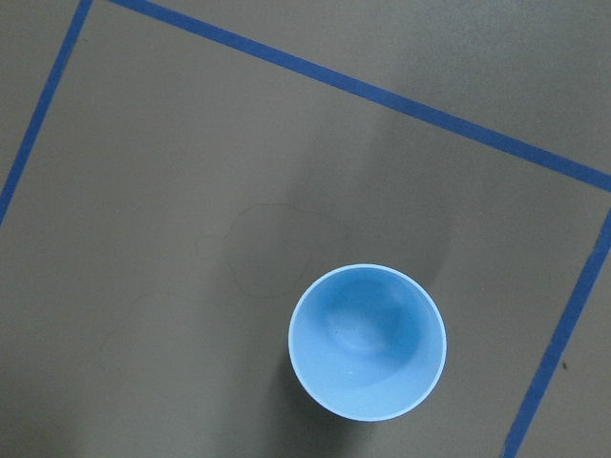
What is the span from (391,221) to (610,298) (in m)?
0.14

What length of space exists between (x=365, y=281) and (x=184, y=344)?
13.7 cm

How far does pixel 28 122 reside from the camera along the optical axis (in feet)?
1.09

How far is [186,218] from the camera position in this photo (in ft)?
1.04

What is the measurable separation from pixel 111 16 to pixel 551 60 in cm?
30.9

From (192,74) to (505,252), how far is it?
0.814ft

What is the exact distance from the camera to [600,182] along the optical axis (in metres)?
0.28

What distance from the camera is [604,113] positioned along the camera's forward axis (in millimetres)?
279

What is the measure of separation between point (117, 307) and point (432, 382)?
0.748ft

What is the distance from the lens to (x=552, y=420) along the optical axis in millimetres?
283

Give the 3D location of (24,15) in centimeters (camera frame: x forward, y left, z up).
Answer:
(33.4, 21.5, 16.2)

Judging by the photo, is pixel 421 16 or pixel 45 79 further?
pixel 45 79

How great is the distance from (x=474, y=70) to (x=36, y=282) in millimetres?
349

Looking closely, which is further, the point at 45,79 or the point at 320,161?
the point at 45,79

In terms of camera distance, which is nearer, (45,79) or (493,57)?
(493,57)

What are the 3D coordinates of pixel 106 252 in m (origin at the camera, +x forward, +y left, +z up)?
(0.324, 0.147, -0.018)

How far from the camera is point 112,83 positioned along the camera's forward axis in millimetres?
324

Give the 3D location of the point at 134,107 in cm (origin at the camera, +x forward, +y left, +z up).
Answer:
(32.2, 12.5, 8.8)

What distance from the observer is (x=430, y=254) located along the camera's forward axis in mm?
293

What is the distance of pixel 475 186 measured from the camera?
290mm

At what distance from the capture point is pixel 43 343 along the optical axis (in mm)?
330
